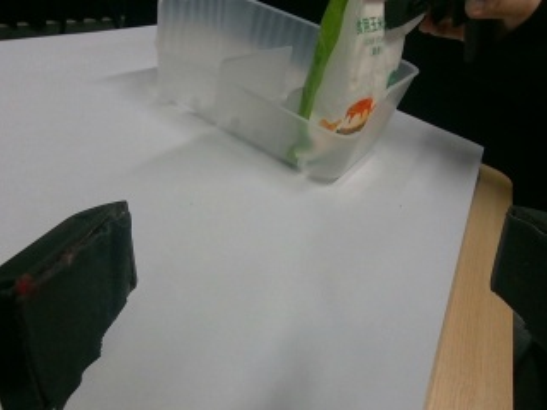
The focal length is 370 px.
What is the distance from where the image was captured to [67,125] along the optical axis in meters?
0.31

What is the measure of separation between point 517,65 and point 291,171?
0.905 ft

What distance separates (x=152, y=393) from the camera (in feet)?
0.54

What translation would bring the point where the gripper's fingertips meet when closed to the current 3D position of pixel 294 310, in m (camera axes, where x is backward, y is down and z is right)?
(-0.104, 0.054, 0.001)

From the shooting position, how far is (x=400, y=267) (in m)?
0.27

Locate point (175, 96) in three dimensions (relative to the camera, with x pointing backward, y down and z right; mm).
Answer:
(-371, -108, -98)

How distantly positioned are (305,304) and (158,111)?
0.24 metres

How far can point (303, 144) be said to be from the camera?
0.31 m

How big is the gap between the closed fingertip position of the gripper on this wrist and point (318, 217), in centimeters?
17.9

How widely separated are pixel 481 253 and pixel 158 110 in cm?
33.2

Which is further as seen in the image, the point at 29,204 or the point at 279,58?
the point at 279,58

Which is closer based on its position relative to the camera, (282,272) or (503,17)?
(282,272)

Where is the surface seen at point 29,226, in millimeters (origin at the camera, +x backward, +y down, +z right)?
(-220, 13, -144)

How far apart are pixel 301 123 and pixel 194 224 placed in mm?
121

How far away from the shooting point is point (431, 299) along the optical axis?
0.820ft

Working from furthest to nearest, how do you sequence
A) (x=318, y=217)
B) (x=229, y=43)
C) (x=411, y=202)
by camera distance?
(x=229, y=43) > (x=411, y=202) > (x=318, y=217)

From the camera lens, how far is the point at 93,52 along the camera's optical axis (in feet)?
1.42

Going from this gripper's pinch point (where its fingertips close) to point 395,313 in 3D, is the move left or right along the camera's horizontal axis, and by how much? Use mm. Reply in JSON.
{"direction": "right", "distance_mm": 66}

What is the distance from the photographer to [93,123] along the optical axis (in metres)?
0.32

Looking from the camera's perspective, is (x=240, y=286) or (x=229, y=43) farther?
(x=229, y=43)

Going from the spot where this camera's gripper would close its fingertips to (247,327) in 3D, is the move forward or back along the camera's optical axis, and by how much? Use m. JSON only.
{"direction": "forward", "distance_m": 0.088}

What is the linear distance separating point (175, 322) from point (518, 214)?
168 millimetres

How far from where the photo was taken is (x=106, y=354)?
173mm

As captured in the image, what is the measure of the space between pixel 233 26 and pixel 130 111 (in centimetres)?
17.4

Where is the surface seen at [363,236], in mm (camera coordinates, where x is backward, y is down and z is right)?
(-286, 24, 69)

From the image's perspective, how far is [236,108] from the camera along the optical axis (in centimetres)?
33.3

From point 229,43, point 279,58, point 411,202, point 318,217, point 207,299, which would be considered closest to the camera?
point 207,299
